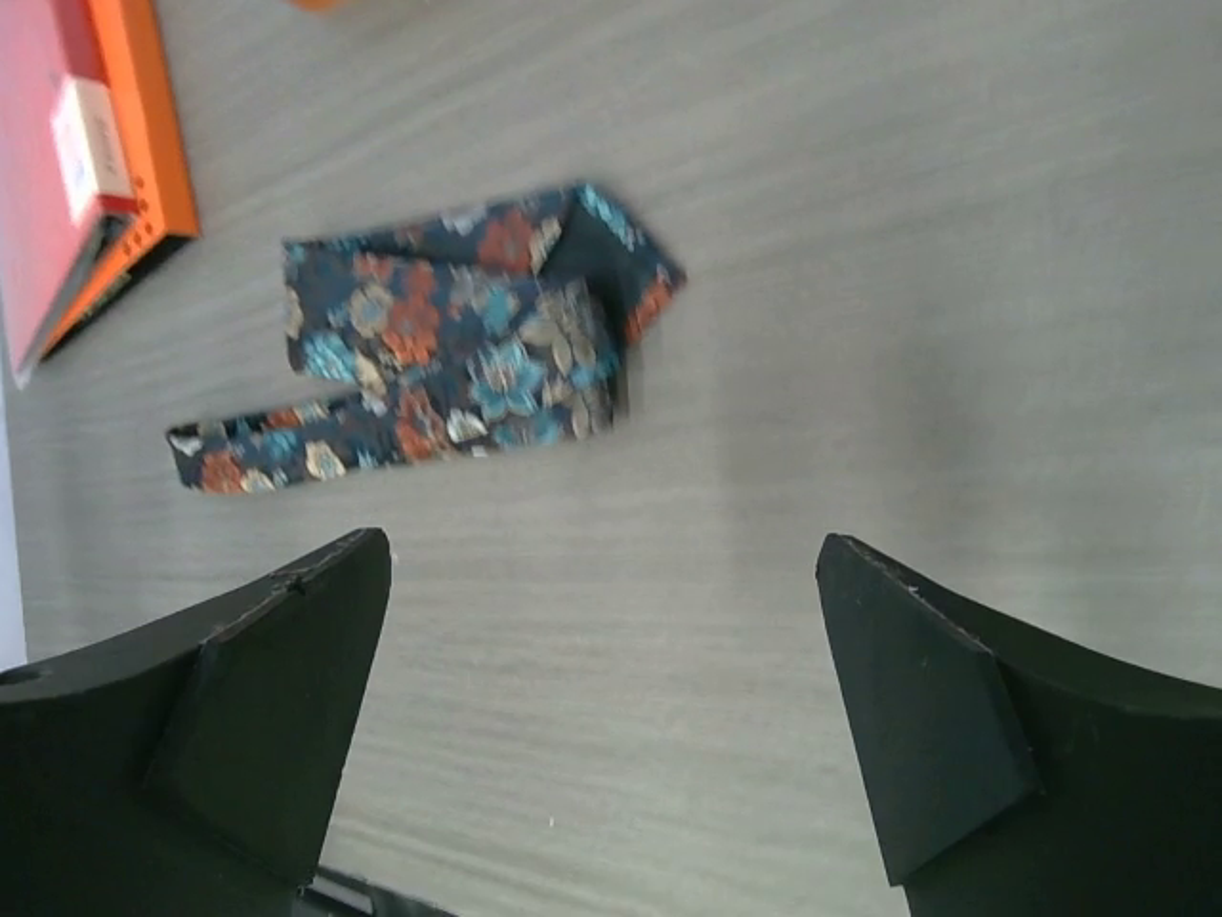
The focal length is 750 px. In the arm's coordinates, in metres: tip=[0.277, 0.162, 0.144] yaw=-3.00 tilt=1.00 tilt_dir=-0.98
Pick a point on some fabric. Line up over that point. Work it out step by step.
Fabric: pixel (482, 325)
Going straight down, the gripper lands at: (817, 506)
Error right in the picture ≈ -0.132 m
Error up in the picture ≈ 0.069 m
Picture right, in the arm's axes = (cos(yaw), sin(yaw)) = (cos(-3.00), sin(-3.00)) = (-0.990, -0.141)
Picture up, in the arm's axes = (-sin(yaw), cos(yaw)) = (0.141, -0.990)
Move = error right × picture right + error up × picture up = -0.132 × (-0.990, -0.141) + 0.069 × (0.141, -0.990) = (0.140, -0.050) m
Target = tip + move = (0.277, 0.162) + (0.140, -0.050) = (0.417, 0.112) m
Distance to move = √(0.140² + (-0.050)²) = 0.149 m
Lined up already (within 0.02 m)? 0.149 ≥ 0.02, so no
